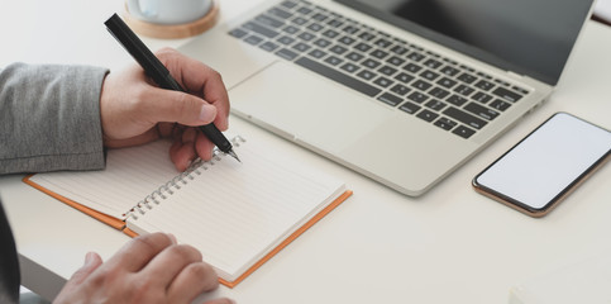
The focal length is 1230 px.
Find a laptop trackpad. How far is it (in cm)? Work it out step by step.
Location: (306, 107)
Edges: (232, 89), (381, 122)
Apparent size = √((381 - 232)² + (122 - 89)²) = 153 px
Actual size ≈ 13.4 cm
Depth = focal length · actual size / apparent size = 1230 · 13.4 / 153 = 107.7 cm
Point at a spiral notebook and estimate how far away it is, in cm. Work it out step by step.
Location: (204, 200)
Edges: (24, 180), (343, 200)
Apparent size = √((343 - 24)² + (200 - 180)²) = 320 px
Actual size ≈ 25.4 cm
Depth = focal length · actual size / apparent size = 1230 · 25.4 / 320 = 97.6 cm
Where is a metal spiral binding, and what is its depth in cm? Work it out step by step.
Location: (180, 181)
Edges: (125, 217), (242, 137)
Apparent size = √((242 - 125)² + (217 - 137)²) = 142 px
Actual size ≈ 11.3 cm
Depth = focal length · actual size / apparent size = 1230 · 11.3 / 142 = 97.9 cm
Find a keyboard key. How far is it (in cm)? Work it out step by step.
Location: (338, 76)
Edges: (297, 60), (378, 93)
Apparent size = √((378 - 297)² + (93 - 60)²) = 87 px
Actual size ≈ 7.9 cm
Depth = focal length · actual size / apparent size = 1230 · 7.9 / 87 = 111.7 cm
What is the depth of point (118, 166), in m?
1.015
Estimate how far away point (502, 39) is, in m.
1.118
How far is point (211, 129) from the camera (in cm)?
100.8
